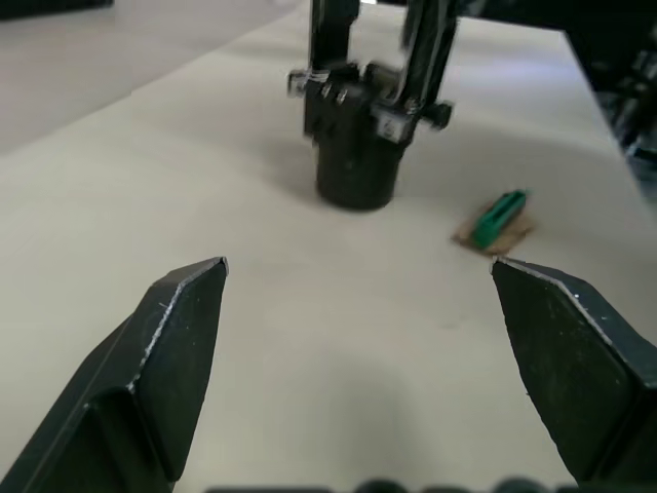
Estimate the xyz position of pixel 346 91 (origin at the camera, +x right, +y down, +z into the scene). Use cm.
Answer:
(0.9, -7.3, 19.5)

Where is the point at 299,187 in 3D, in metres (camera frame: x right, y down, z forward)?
(-0.018, -0.034, 0.244)

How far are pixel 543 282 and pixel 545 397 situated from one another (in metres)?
0.022

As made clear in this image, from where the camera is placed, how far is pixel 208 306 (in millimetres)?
87

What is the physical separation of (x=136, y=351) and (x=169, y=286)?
1.6 cm

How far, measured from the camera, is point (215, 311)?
0.091 meters

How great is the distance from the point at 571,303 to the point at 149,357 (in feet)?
0.236

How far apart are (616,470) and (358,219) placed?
17.4cm

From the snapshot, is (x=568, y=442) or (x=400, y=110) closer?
(x=568, y=442)

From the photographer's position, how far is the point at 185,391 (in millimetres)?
72

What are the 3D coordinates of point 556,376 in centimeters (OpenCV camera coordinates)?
(4.3, 2.5, 7.4)

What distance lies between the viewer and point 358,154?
0.205 metres

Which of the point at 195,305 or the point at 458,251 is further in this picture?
the point at 458,251

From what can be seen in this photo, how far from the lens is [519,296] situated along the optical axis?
0.088 metres

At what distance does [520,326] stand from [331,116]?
14.5cm

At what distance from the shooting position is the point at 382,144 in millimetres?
204

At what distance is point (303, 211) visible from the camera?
228 millimetres

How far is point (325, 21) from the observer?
0.200 m

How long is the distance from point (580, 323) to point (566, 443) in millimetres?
23

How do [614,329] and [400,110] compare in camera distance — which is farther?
[400,110]

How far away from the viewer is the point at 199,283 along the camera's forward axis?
0.267ft
